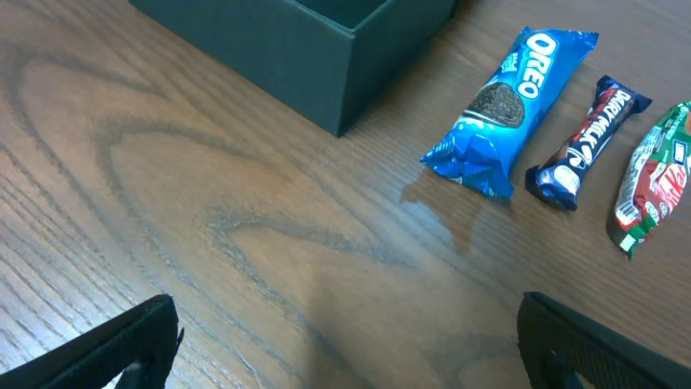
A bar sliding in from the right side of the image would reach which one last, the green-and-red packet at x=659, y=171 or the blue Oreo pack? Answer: The blue Oreo pack
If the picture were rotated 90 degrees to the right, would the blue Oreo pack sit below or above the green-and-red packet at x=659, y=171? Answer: Above
